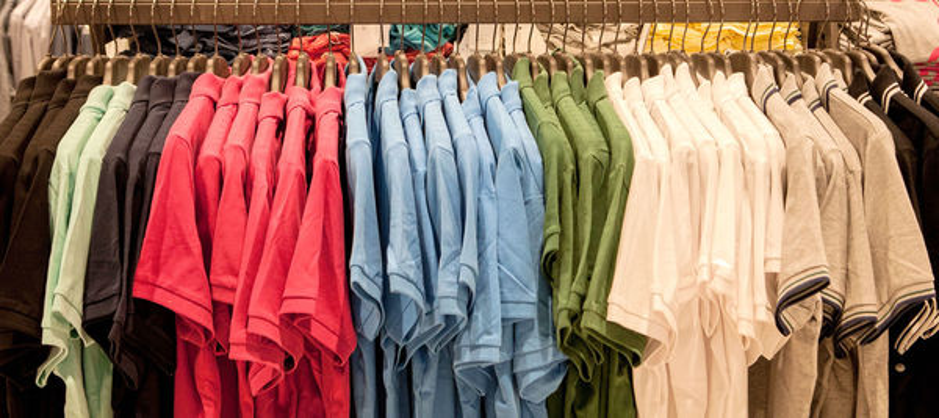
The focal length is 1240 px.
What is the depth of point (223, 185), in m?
1.762
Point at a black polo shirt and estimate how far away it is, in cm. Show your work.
Pixel: (110, 226)
Edges: (94, 338), (147, 75)
Apparent span = √((147 - 94)² + (338 - 75)²) = 268 px
Physical span ≈ 37.2 cm
Depth = focal length · physical span / apparent span = 1240 · 37.2 / 268 = 172.1 cm
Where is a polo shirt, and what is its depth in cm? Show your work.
Pixel: (584, 216)
Edges: (565, 72), (581, 376)
Apparent span = √((581 - 565)² + (376 - 72)²) = 304 px
Physical span ≈ 43.9 cm
Depth = focal length · physical span / apparent span = 1240 · 43.9 / 304 = 179.1 cm
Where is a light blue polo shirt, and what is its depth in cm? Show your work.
Pixel: (423, 215)
Edges: (410, 90), (429, 337)
Apparent span = √((429 - 410)² + (337 - 90)²) = 248 px
Physical span ≈ 35.5 cm
Depth = focal length · physical span / apparent span = 1240 · 35.5 / 248 = 177.5 cm
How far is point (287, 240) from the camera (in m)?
1.704
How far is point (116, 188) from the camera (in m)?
1.739
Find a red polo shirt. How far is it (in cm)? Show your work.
Pixel: (279, 252)
Edges: (260, 390), (301, 90)
Apparent span = √((301 - 260)² + (390 - 90)²) = 303 px
Physical span ≈ 41.7 cm
Depth = focal length · physical span / apparent span = 1240 · 41.7 / 303 = 170.7 cm
